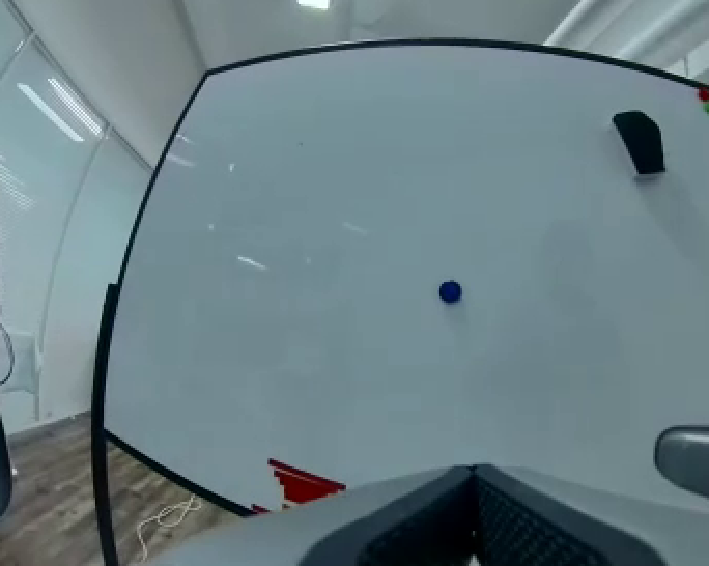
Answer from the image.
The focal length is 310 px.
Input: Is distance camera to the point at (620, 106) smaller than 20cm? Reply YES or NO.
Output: NO.
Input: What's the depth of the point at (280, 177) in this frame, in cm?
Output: 56.0
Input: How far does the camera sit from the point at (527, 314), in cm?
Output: 36.0
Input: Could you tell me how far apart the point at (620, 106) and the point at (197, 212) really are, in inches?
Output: 31.3
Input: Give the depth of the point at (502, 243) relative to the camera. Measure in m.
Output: 0.392
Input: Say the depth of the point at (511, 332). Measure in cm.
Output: 36.3
